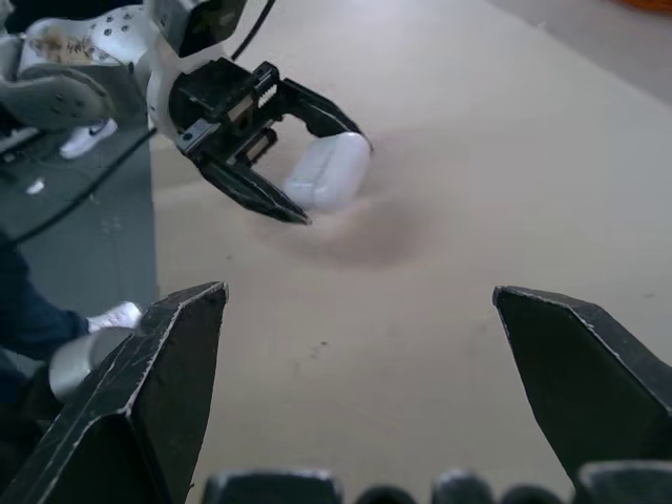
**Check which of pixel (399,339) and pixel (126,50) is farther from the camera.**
Pixel (126,50)

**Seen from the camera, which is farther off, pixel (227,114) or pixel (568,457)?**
Pixel (227,114)

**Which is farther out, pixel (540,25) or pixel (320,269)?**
Pixel (540,25)

